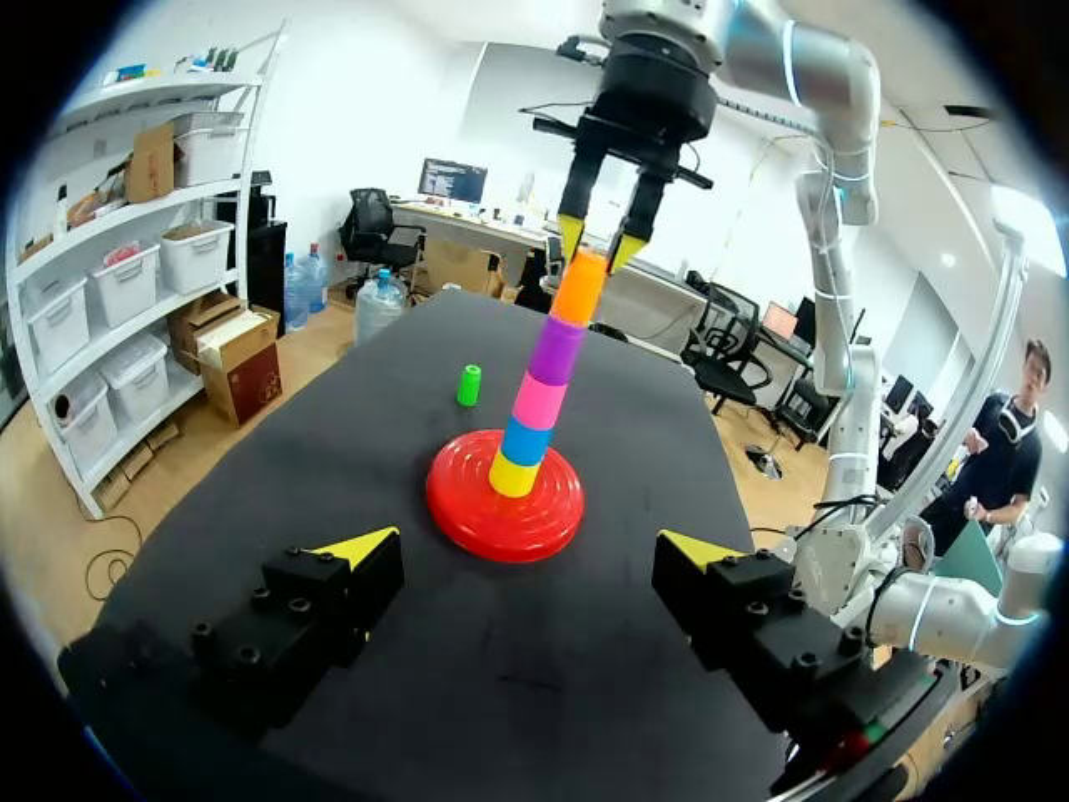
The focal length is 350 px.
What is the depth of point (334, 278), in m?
2.772
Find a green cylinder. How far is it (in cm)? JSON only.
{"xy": [473, 375], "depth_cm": 47.6}
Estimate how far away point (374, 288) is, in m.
1.950
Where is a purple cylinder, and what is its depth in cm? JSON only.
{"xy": [555, 355], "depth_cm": 27.0}
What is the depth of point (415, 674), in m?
0.198
